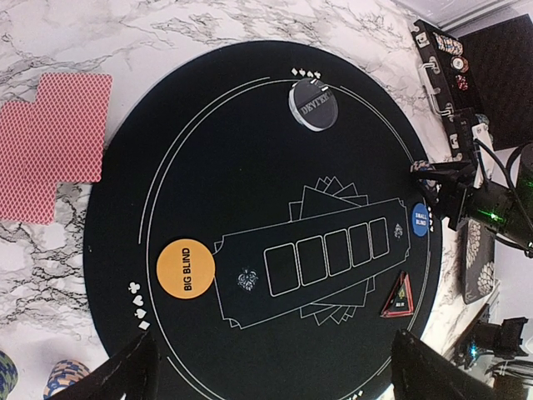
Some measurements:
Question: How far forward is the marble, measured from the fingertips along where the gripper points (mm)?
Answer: 189

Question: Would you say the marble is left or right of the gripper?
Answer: left

